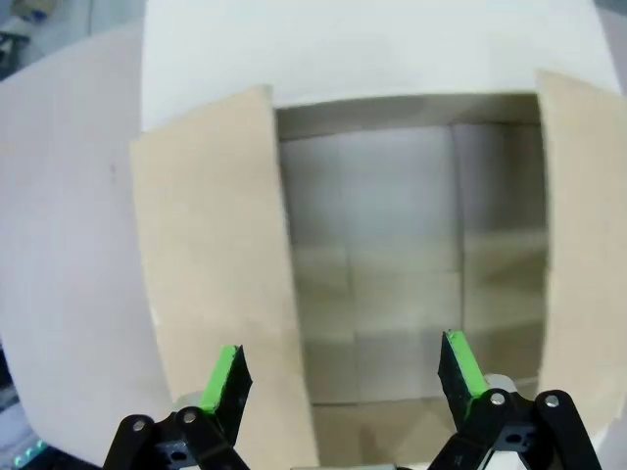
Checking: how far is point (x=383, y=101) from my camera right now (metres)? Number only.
0.204

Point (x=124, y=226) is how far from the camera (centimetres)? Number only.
33.5

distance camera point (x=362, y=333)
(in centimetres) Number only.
30.8

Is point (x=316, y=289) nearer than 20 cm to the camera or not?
no

